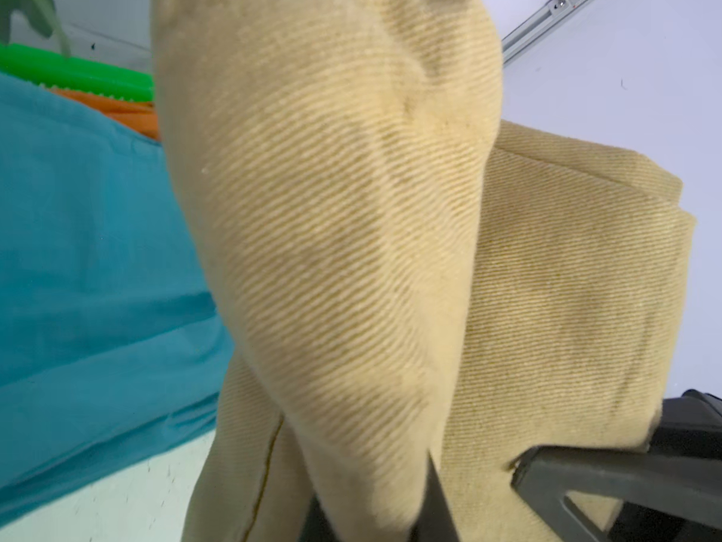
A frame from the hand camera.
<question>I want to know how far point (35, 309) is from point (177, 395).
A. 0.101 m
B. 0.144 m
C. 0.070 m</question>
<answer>A</answer>
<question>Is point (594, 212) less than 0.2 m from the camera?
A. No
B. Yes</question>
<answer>B</answer>
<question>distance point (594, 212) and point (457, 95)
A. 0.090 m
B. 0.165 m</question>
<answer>A</answer>
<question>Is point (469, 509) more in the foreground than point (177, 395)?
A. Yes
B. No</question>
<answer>A</answer>
